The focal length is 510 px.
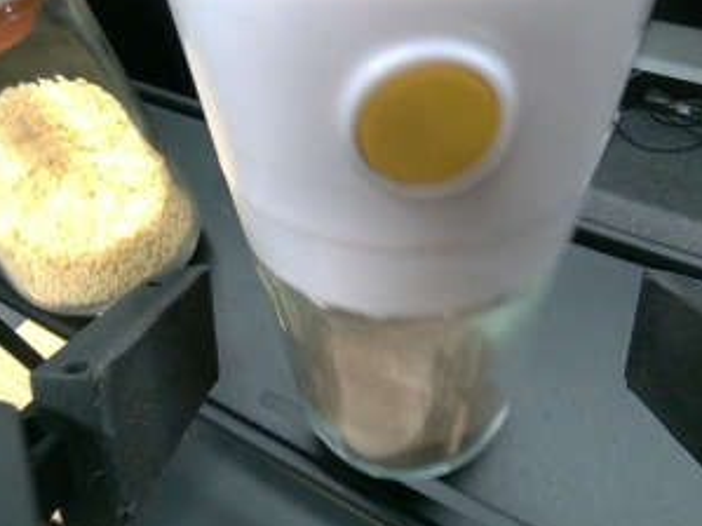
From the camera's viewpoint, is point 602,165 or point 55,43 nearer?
point 55,43

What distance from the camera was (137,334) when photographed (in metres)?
0.075

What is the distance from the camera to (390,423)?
10.8 cm

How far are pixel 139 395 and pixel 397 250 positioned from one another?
0.042 metres

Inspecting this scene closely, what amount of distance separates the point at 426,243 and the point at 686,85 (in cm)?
212.0

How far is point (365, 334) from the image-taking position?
8.5 centimetres

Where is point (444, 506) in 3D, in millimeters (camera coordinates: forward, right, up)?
(130, 24, -62)

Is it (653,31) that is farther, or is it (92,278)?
(653,31)

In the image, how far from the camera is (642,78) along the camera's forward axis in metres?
1.740

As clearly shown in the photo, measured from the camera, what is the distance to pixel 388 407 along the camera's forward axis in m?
0.103

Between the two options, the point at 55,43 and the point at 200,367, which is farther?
the point at 55,43

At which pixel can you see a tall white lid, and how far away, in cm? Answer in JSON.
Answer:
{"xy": [409, 210], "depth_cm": 6.4}

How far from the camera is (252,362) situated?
6.44 inches

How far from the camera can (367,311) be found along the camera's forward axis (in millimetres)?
79

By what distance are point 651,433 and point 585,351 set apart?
0.097 feet

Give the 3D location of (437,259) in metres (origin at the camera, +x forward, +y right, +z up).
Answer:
(0.070, 0.012, 0.000)

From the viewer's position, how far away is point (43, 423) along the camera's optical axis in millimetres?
67

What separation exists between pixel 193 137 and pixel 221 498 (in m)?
0.289
